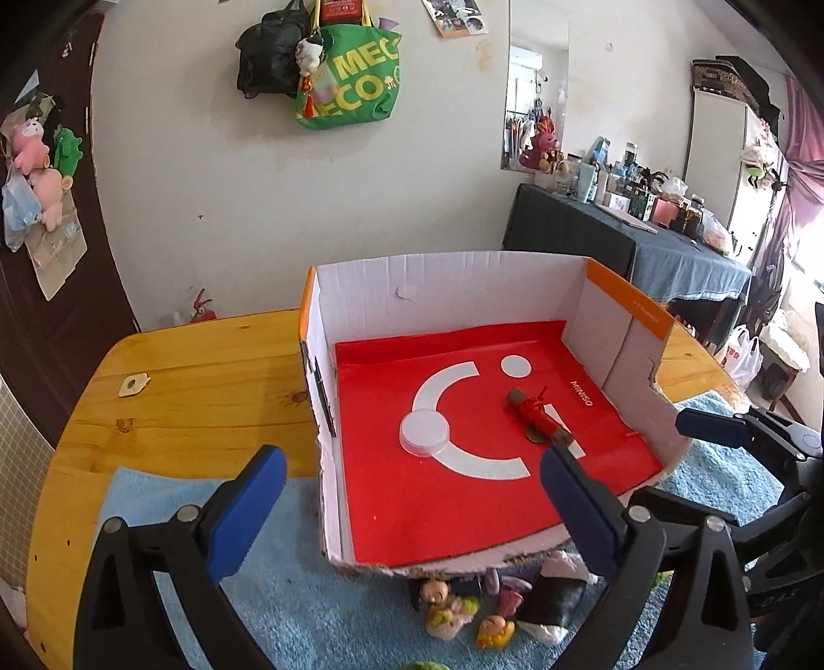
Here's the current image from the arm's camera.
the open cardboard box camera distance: 29 centimeters
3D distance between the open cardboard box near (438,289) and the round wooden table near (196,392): 28 centimeters
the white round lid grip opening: 4 centimeters
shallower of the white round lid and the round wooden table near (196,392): The white round lid
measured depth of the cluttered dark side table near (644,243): 67 centimeters
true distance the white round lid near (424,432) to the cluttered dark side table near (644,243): 87 centimeters
